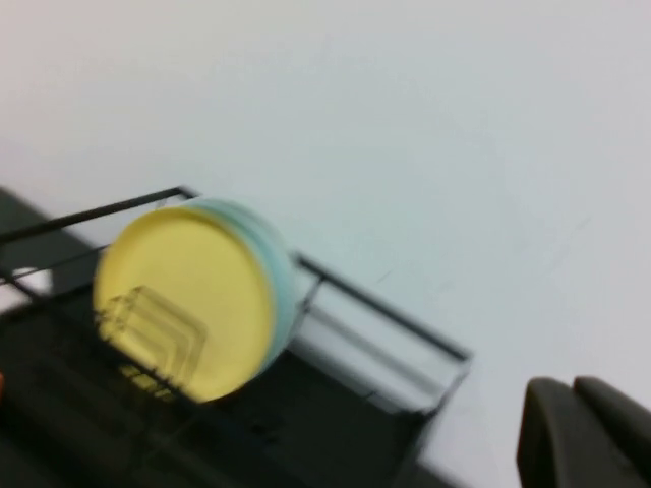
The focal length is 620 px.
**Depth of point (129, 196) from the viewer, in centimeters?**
82.2 centimetres

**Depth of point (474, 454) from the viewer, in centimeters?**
70.5 centimetres

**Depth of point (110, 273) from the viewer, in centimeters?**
61.9 centimetres

